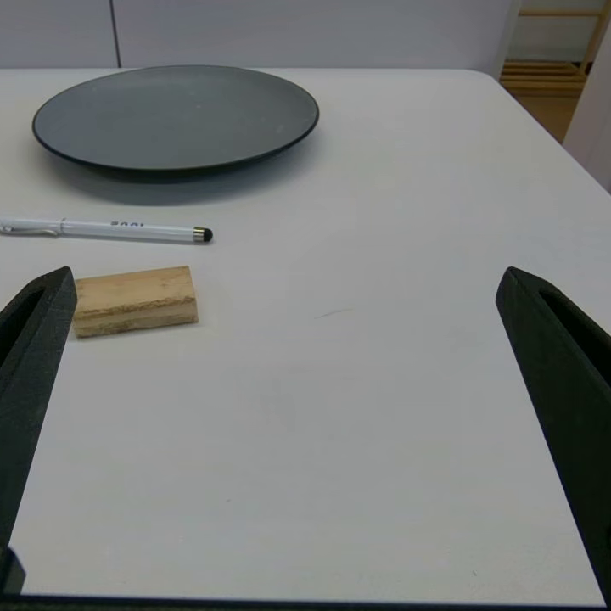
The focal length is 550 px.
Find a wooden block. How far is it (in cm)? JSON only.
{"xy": [140, 299], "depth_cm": 25.1}
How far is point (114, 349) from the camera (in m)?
0.249
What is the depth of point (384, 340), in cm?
25.2
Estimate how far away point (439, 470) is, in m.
0.197
